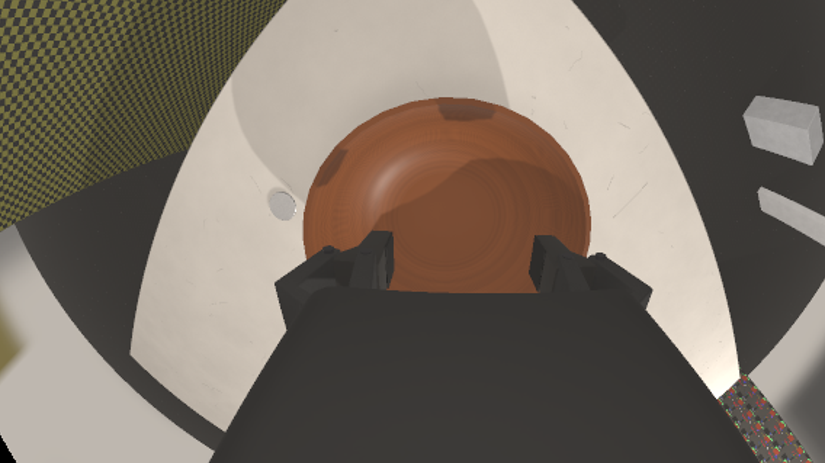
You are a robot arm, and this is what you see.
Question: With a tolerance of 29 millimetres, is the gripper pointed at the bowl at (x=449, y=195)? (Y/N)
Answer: Y

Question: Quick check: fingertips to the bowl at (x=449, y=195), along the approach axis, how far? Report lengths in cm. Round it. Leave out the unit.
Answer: 6

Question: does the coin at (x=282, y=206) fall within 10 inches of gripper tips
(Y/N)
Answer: Y

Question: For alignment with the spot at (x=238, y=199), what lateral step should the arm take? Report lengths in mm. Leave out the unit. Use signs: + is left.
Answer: 159

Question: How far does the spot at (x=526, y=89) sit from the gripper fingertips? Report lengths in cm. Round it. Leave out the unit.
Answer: 11

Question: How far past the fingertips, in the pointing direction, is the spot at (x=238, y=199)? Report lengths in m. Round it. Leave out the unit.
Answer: 0.06

